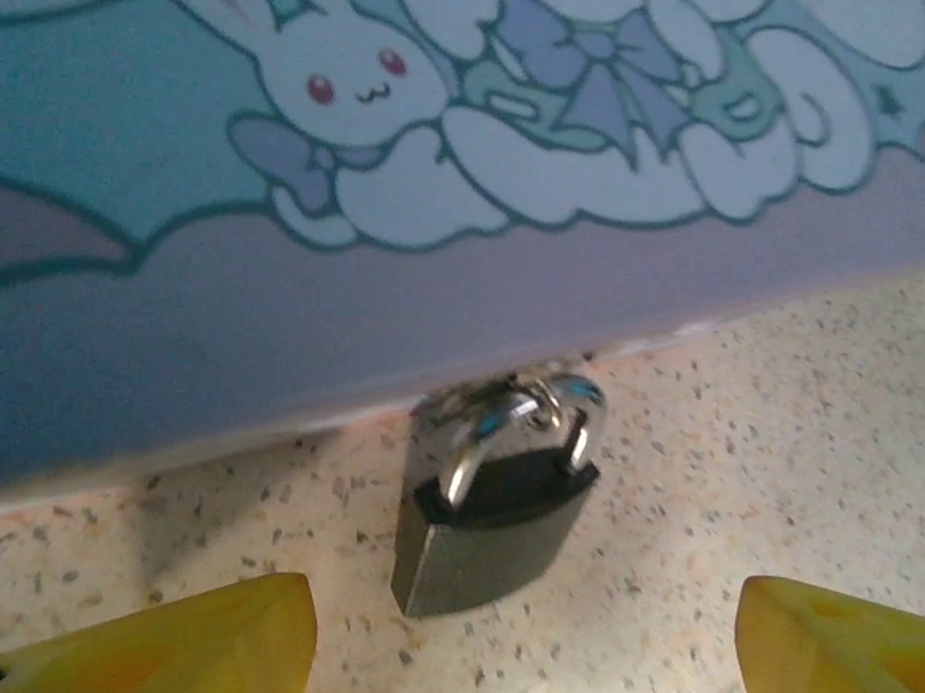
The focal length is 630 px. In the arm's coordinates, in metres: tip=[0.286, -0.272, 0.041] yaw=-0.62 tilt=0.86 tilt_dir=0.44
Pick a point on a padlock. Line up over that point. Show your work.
Padlock: pixel (491, 534)
Where the gripper would land: (480, 601)
Offset right in the image ≈ -0.005 m
Offset up in the image ≈ 0.012 m
Image right, in the arm's axes = (cos(yaw), sin(yaw)) = (cos(-0.62), sin(-0.62)) = (0.814, -0.581)
Image up, in the arm's axes = (-sin(yaw), cos(yaw)) = (0.581, 0.814)
Move = offset right * image right + offset up * image up = -0.005 * (0.814, -0.581) + 0.012 * (0.581, 0.814) = (0.003, 0.013) m
New position = tip + move = (0.286, -0.272) + (0.003, 0.013) = (0.289, -0.259) m
Distance to move = sqrt(0.003^2 + 0.013^2) = 0.013 m
Lined up to begin with (within 0.02 m)? 0.013 < 0.02, so yes
